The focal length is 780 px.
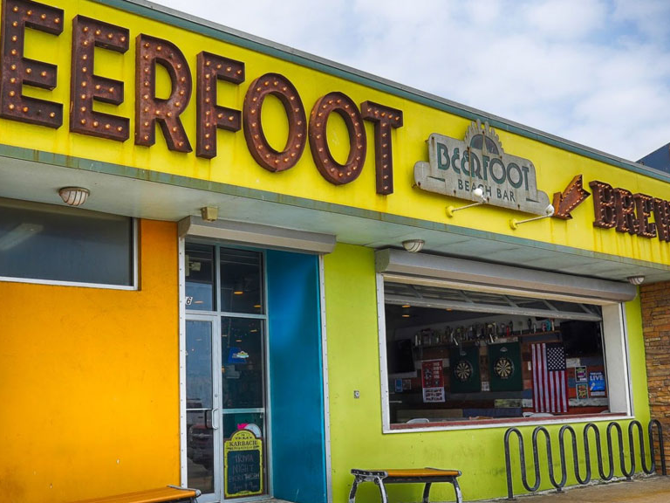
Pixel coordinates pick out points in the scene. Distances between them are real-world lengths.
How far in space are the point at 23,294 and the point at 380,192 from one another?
359 cm

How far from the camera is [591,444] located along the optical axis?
11756 mm

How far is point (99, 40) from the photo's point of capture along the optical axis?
6153 millimetres

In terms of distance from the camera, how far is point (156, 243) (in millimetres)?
7737

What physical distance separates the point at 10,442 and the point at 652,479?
9483 mm

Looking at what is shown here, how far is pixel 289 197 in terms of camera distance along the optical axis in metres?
7.36

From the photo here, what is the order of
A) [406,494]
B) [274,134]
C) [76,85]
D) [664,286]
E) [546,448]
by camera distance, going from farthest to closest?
[664,286] > [546,448] > [406,494] > [274,134] > [76,85]

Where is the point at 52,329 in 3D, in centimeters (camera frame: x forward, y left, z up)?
(689, 250, -69)

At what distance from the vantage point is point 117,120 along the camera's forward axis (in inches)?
245

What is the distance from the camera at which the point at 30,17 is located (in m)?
5.82

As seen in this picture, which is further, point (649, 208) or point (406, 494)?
point (649, 208)

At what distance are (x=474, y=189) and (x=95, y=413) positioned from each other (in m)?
4.84

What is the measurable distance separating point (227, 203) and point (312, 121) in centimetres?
118

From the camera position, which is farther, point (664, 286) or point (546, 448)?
point (664, 286)

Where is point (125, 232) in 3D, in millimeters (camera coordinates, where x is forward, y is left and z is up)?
(7641, 2061, 184)

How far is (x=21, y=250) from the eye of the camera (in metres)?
6.92

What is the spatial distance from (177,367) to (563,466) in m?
6.10

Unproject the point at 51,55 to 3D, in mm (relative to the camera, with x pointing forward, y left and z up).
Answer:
(5951, 2170, 1502)

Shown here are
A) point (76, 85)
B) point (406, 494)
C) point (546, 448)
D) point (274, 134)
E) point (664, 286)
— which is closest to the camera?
point (76, 85)

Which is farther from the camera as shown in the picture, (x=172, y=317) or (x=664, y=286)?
(x=664, y=286)

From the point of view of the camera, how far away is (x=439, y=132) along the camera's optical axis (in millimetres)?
8941

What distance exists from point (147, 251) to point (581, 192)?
5929 millimetres

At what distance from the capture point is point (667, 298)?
1290cm
